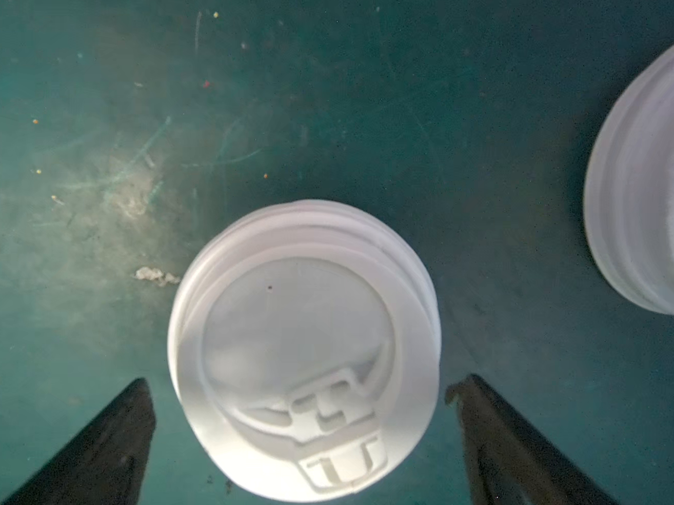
<question>how far is the white domed lid near (305, 355) in front of gripper along the direction its pointing
Report lengths in m.</question>
<answer>0.008 m.</answer>
<question>How do I reposition the tool tip sideways and up or down so it's aimed at the white domed lid near (305, 355)? Report lengths in m.</question>
<answer>0.002 m right, 0.010 m up.</answer>
